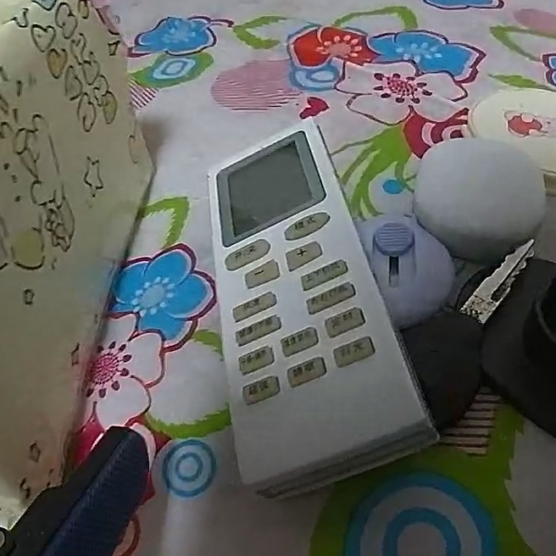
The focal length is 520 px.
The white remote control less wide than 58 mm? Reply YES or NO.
YES
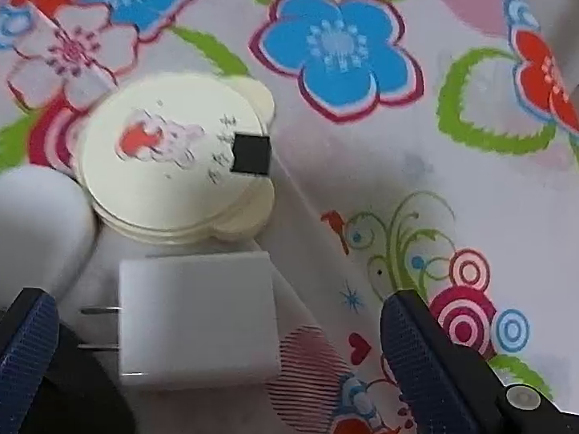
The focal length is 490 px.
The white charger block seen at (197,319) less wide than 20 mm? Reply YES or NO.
NO
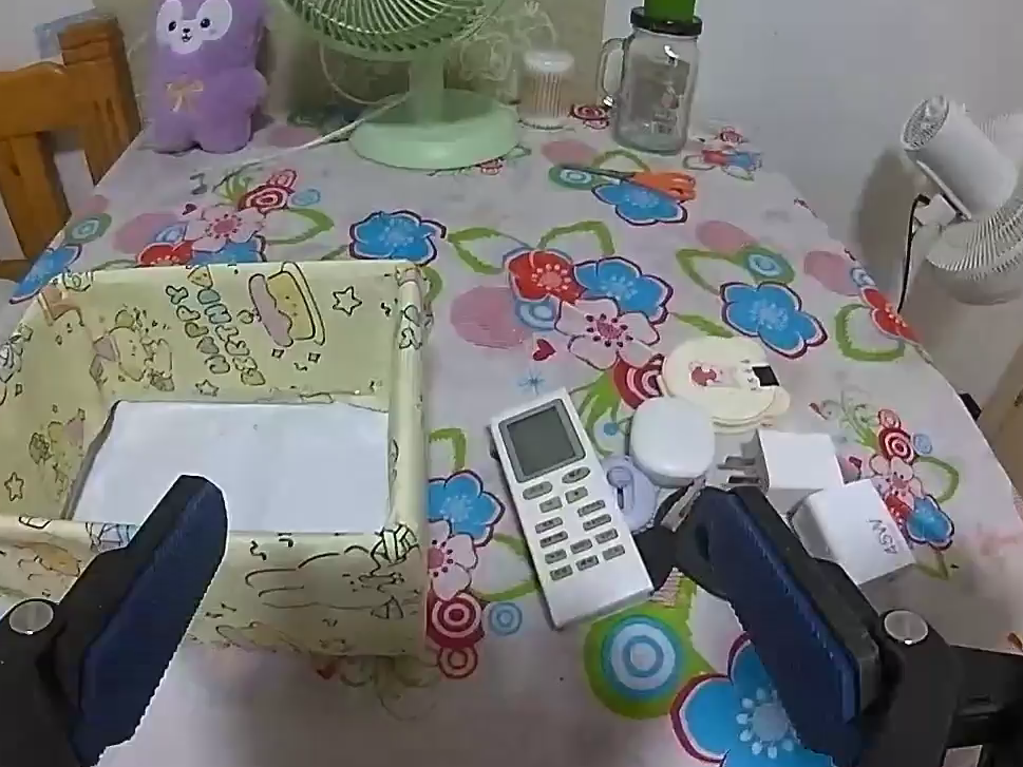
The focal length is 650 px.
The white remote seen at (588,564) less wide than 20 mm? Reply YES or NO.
NO
